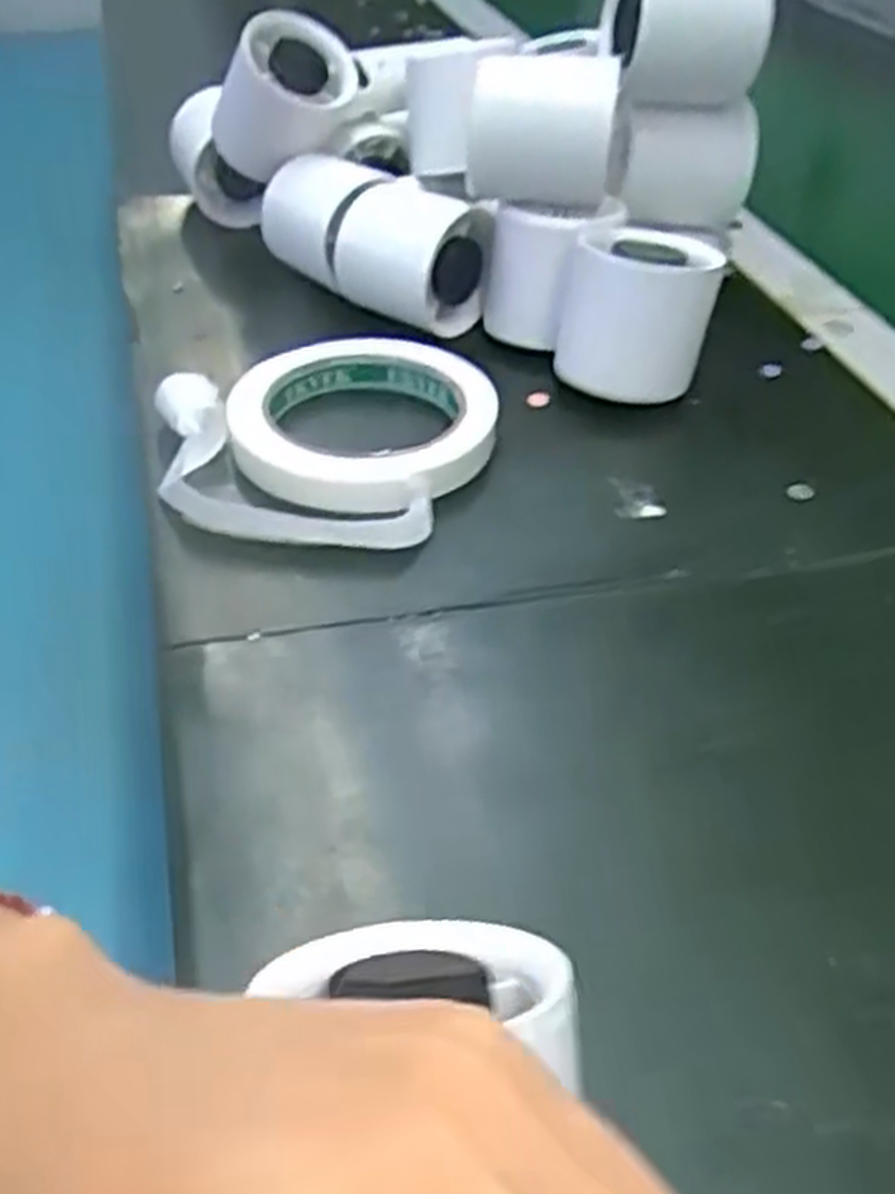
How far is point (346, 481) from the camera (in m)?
0.429
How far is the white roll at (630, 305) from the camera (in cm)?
46.3
